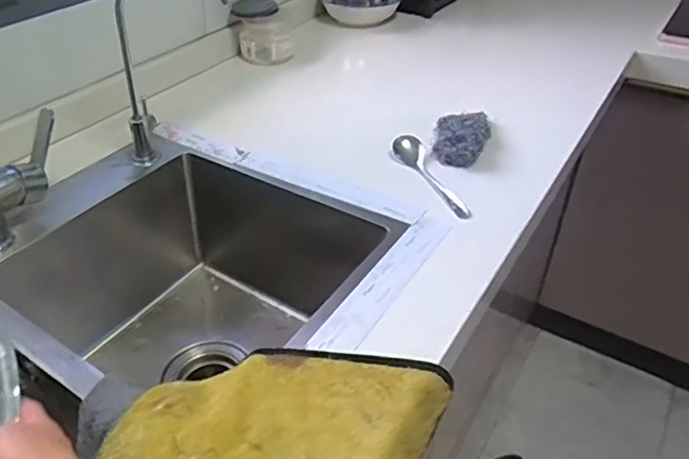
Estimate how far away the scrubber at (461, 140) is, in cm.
77.6
